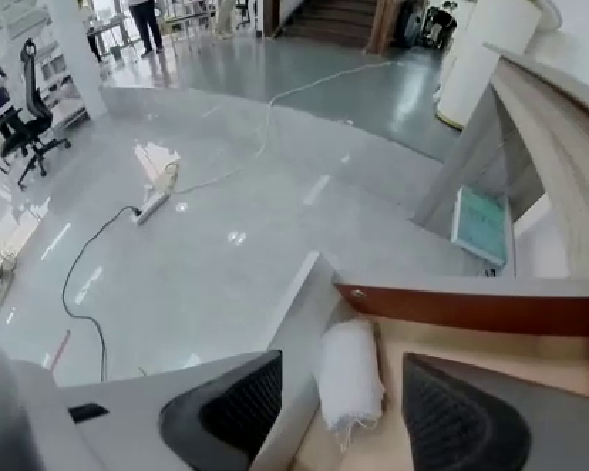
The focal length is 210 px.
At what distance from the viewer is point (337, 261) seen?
78.8cm

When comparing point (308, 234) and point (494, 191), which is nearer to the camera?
point (494, 191)

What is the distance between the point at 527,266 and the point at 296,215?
2.928 feet

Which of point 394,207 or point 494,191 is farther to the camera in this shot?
point 394,207

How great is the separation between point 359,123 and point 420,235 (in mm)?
552

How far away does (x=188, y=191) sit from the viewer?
3.402 ft

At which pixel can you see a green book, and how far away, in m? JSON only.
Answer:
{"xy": [481, 225], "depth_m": 0.470}

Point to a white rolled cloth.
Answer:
[349, 377]

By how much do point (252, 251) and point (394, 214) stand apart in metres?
0.64

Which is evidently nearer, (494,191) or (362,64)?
(494,191)

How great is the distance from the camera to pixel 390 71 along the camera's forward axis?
1384 mm

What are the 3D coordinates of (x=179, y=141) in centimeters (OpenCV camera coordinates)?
(-75.1, -60.0, 131.0)

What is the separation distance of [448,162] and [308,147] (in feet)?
2.07

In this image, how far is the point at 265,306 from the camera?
2.336ft

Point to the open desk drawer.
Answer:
[480, 309]

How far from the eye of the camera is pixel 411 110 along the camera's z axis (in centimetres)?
93.6

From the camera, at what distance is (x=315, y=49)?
5.724 feet

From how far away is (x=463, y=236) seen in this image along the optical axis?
0.46 metres

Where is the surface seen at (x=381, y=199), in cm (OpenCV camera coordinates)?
(40.6, -17.3, 94.8)

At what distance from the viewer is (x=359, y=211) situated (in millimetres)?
915
